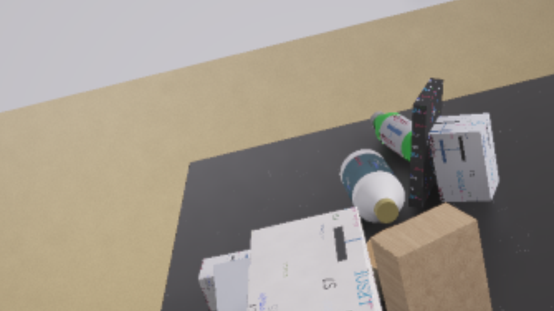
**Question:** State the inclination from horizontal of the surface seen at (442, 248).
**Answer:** 90 degrees

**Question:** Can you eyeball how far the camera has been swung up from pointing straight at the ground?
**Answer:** 68 degrees

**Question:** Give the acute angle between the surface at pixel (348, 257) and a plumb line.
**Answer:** 90 degrees

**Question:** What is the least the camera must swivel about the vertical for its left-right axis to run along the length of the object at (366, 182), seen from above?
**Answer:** 82 degrees

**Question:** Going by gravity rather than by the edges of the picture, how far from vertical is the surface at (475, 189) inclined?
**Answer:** 0 degrees

